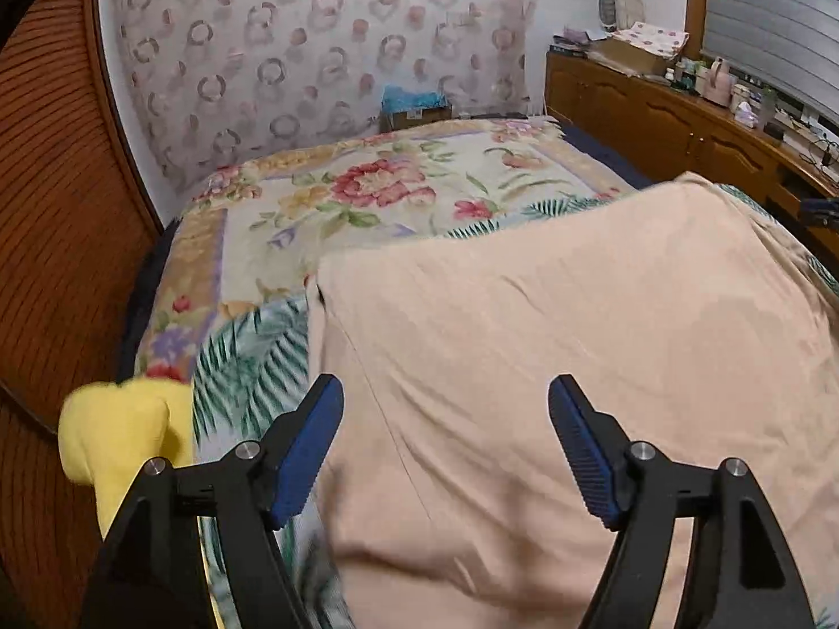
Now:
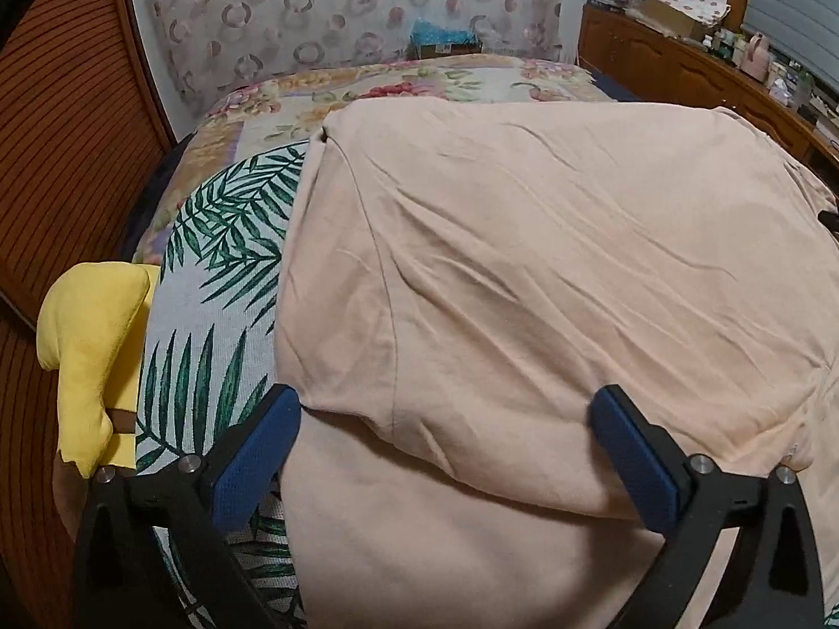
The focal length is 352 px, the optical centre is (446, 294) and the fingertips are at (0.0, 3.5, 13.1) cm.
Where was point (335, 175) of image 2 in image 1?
[342, 356]
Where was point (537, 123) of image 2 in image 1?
[515, 267]
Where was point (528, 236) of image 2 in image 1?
[511, 405]
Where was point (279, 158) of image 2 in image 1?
[282, 318]
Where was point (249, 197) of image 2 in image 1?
[261, 359]
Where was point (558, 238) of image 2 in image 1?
[535, 398]
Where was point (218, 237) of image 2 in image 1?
[242, 403]
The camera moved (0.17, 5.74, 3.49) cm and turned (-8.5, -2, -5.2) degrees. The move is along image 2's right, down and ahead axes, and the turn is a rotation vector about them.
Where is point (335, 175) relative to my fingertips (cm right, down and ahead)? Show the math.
Same point in image 1: (342, 356)
Lens distortion: too large to triangulate
Depth by eye ≈ 15.6 cm
Right of the camera ≈ -5.3 cm
Down from the camera ≈ -5.7 cm
Offset = (right, down, depth) − fingertips = (-5.3, -5.7, 15.6) − (0.0, 3.5, 13.1) = (-5.3, -9.2, 2.5) cm
Between the fingers? no
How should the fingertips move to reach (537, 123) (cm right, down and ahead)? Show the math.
Same point in image 1: (515, 267)
Lens distortion: too large to triangulate
Depth by eye ≈ 19.7 cm
Right of the camera ≈ 5.7 cm
Down from the camera ≈ -10.7 cm
Offset = (right, down, depth) − fingertips = (5.7, -10.7, 19.7) − (0.0, 3.5, 13.1) = (5.7, -14.2, 6.6) cm
Between the fingers? no
